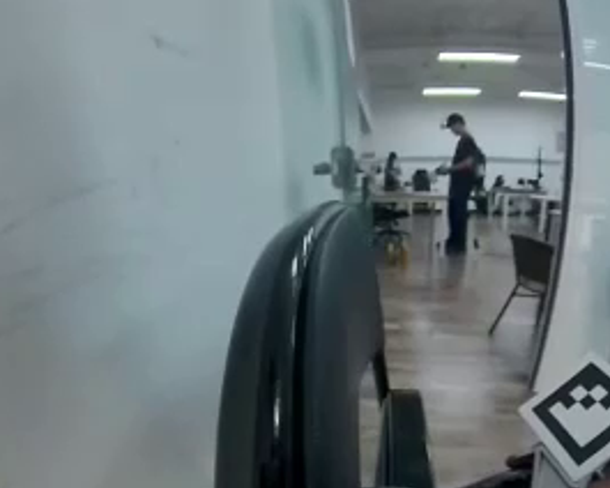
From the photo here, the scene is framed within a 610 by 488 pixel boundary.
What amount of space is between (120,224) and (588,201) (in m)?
1.688

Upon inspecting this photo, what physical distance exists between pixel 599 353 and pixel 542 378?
315 millimetres

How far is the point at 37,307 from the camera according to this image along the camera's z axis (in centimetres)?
17.5

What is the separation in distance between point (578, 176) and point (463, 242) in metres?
3.114

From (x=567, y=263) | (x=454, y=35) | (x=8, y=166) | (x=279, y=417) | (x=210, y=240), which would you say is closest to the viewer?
(x=279, y=417)

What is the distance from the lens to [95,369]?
21.3 cm

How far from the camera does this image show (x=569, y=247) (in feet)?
4.368

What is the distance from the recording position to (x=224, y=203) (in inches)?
17.42

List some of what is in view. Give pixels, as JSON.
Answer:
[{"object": "black backrest", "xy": [309, 360]}]

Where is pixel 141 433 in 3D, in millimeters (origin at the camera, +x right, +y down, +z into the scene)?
(-141, 158, 249)

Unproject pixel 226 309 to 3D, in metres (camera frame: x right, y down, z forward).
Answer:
(-0.099, 0.082, 0.430)

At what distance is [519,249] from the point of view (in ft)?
6.231

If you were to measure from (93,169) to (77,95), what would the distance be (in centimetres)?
5.4

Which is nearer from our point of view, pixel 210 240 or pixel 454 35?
pixel 210 240

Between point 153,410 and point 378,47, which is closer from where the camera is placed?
point 153,410

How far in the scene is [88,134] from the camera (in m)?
0.227

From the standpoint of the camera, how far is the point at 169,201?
1.061 feet

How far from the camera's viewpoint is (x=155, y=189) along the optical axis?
30.3 cm
